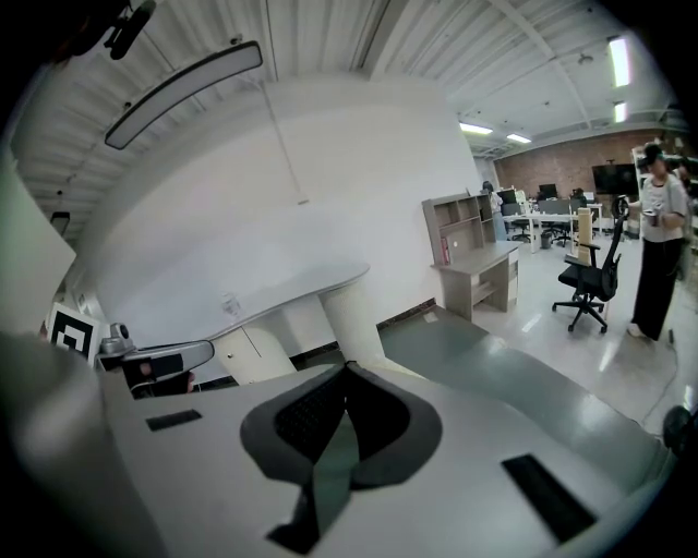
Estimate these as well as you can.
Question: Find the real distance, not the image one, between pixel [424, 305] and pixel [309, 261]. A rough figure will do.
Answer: ~1.1 metres

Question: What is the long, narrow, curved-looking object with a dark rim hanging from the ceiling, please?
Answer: A ceiling light fixture

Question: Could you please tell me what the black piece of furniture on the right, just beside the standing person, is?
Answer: It is a black office chair on wheels.

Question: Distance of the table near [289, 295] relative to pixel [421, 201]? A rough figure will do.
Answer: ~1.3 metres

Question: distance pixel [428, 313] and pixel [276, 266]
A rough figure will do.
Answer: ~1.4 metres

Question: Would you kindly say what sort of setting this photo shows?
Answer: An indoor office or workspace

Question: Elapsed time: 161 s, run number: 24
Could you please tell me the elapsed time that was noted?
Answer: The elapsed time noted was 161 s.

